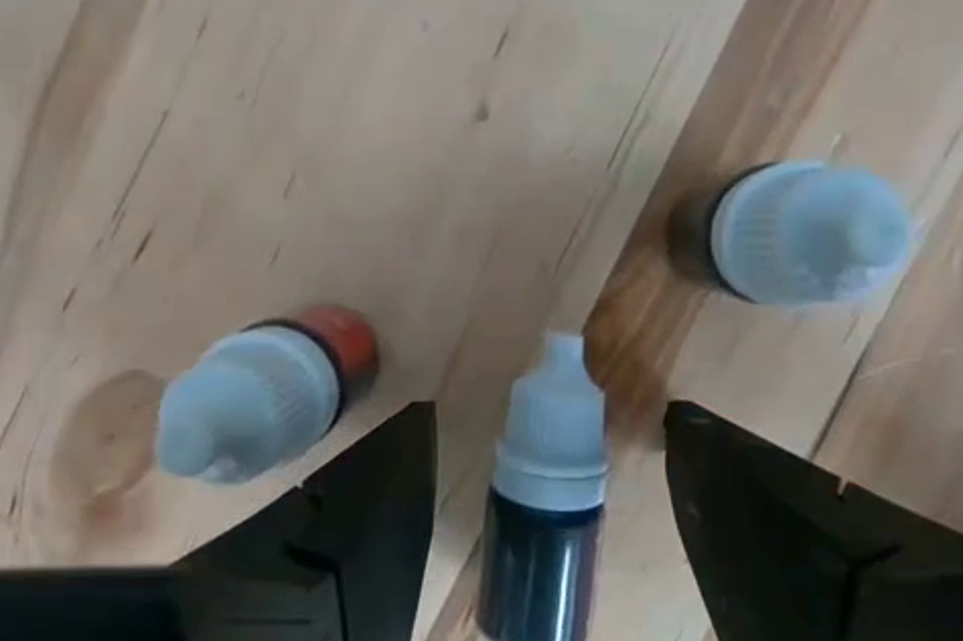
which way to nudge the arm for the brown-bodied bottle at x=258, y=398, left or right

Left.

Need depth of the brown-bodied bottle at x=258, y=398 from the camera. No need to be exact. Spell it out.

Three inches.

